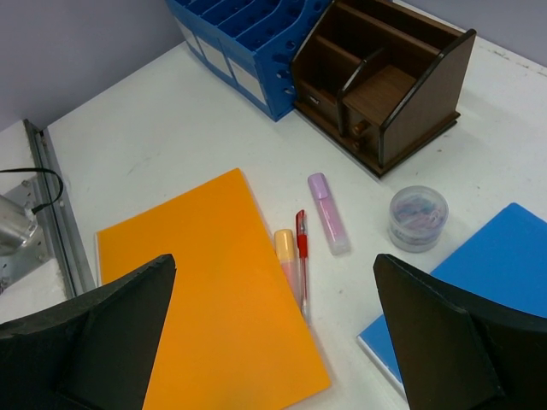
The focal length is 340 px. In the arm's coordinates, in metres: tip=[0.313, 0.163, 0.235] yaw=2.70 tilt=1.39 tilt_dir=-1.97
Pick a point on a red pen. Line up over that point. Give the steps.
Red pen: at (301, 217)
Spot straight below the gripper: (329, 347)
Error right in the picture: about -0.021 m
Error up in the picture: about 0.157 m
Picture right, in the arm's axes = (cos(yaw), sin(yaw)) = (cos(2.70), sin(2.70)) = (-0.904, 0.427)
Picture up, in the arm's axes = (-sin(yaw), cos(yaw)) = (-0.427, -0.904)
Move = error right * picture right + error up * picture up = -0.021 * (-0.904, 0.427) + 0.157 * (-0.427, -0.904) = (-0.048, -0.151) m
Goal = tip + move = (0.313, 0.163) + (-0.048, -0.151) = (0.265, 0.012) m
Distance to move = sqrt((-0.048)^2 + (-0.151)^2) = 0.158 m
Lined up to begin with (within 0.02 m)? 0.158 >= 0.02, so no
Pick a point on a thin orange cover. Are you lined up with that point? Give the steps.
Thin orange cover: at (238, 350)
Spot straight below the gripper: (329, 347)
Error right in the picture: about -0.098 m
Error up in the picture: about -0.001 m
Picture right, in the arm's axes = (cos(yaw), sin(yaw)) = (cos(2.70), sin(2.70)) = (-0.904, 0.427)
Picture up, in the arm's axes = (-sin(yaw), cos(yaw)) = (-0.427, -0.904)
Move = error right * picture right + error up * picture up = -0.098 * (-0.904, 0.427) + (-0.001) * (-0.427, -0.904) = (0.089, -0.041) m
Goal = tip + move = (0.313, 0.163) + (0.089, -0.041) = (0.402, 0.122) m
Distance to move = sqrt(0.089^2 + (-0.041)^2) = 0.098 m
Lined up (within 0.02 m)? 0.098 >= 0.02, so no
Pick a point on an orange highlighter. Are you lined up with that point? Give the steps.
Orange highlighter: at (284, 238)
Spot straight below the gripper: (329, 347)
Error right in the picture: about -0.042 m
Error up in the picture: about 0.125 m
Picture right, in the arm's axes = (cos(yaw), sin(yaw)) = (cos(2.70), sin(2.70)) = (-0.904, 0.427)
Picture up, in the arm's axes = (-sin(yaw), cos(yaw)) = (-0.427, -0.904)
Move = error right * picture right + error up * picture up = -0.042 * (-0.904, 0.427) + 0.125 * (-0.427, -0.904) = (-0.015, -0.131) m
Goal = tip + move = (0.313, 0.163) + (-0.015, -0.131) = (0.298, 0.032) m
Distance to move = sqrt((-0.015)^2 + (-0.131)^2) = 0.132 m
Lined up (within 0.02 m)? 0.132 >= 0.02, so no
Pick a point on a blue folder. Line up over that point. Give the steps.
Blue folder: at (500, 265)
Spot straight below the gripper: (329, 347)
Error right in the picture: about 0.188 m
Error up in the picture: about 0.069 m
Picture right, in the arm's axes = (cos(yaw), sin(yaw)) = (cos(2.70), sin(2.70)) = (-0.904, 0.427)
Picture up, in the arm's axes = (-sin(yaw), cos(yaw)) = (-0.427, -0.904)
Move = error right * picture right + error up * picture up = 0.188 * (-0.904, 0.427) + 0.069 * (-0.427, -0.904) = (-0.199, 0.018) m
Goal = tip + move = (0.313, 0.163) + (-0.199, 0.018) = (0.114, 0.181) m
Distance to move = sqrt((-0.199)^2 + 0.018^2) = 0.200 m
Lined up to begin with (within 0.02 m)? 0.200 >= 0.02, so no
